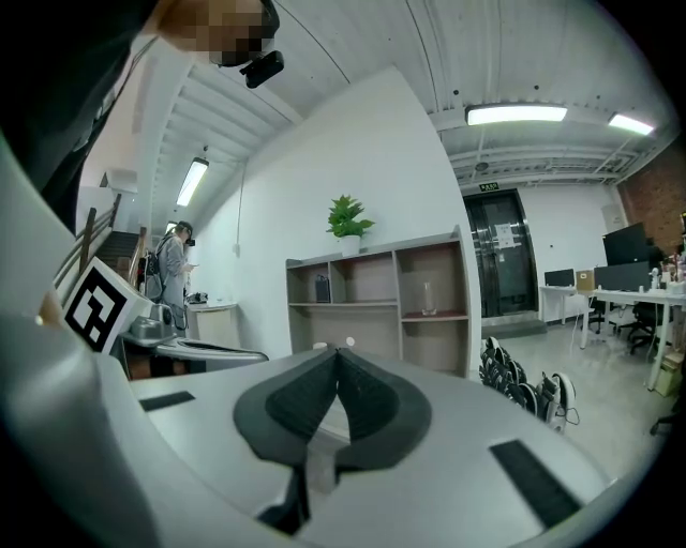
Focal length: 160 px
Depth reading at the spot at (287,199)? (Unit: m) 1.16 m
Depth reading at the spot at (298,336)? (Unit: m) 0.91 m
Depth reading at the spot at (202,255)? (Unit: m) 2.46 m
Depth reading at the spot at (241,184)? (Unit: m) 1.68 m
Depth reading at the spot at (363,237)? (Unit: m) 0.82 m
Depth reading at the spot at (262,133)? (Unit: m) 1.40 m
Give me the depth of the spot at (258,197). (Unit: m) 1.41 m
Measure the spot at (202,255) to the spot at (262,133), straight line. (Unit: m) 2.35 m
